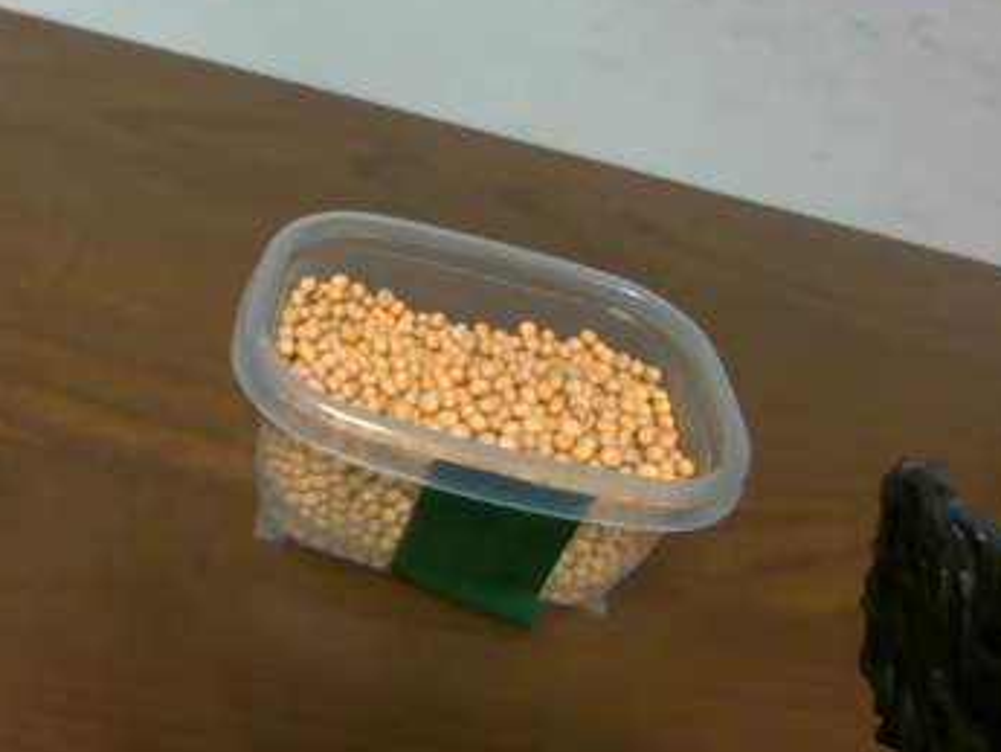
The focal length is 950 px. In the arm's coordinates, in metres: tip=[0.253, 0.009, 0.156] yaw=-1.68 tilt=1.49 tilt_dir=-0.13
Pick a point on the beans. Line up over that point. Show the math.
Beans: pixel (477, 376)
Going straight down, the gripper lands: below the picture
Gap right in the picture ≈ 0.054 m
Gap up in the picture ≈ 0.184 m
Picture right, in the arm's axes = (cos(yaw), sin(yaw)) = (cos(-1.68), sin(-1.68)) = (-0.109, -0.994)
Picture up, in the arm's axes = (-sin(yaw), cos(yaw)) = (0.994, -0.109)
Move = gap right · picture right + gap up · picture up = 0.054 · (-0.109, -0.994) + 0.184 · (0.994, -0.109) = (0.177, -0.074) m
New position = tip + move = (0.253, 0.009) + (0.177, -0.074) = (0.430, -0.065) m
Distance to move = √(0.177² + (-0.074)²) = 0.192 m
Lined up before moving (within 0.02 m)? 0.192 ≥ 0.02, so no
